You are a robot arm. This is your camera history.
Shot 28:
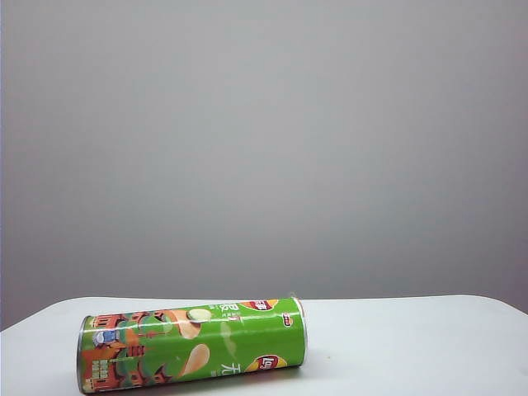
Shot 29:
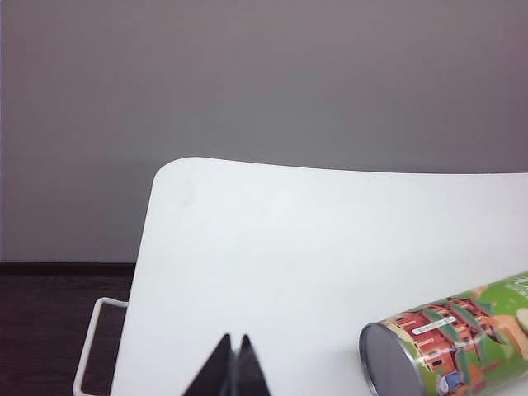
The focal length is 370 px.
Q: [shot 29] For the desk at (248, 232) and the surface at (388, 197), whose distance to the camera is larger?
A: The surface at (388, 197).
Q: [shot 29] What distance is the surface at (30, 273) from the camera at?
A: 115.9 cm.
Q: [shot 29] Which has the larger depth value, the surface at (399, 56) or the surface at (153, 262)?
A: The surface at (399, 56).
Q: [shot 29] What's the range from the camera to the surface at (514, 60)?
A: 76.0 cm.
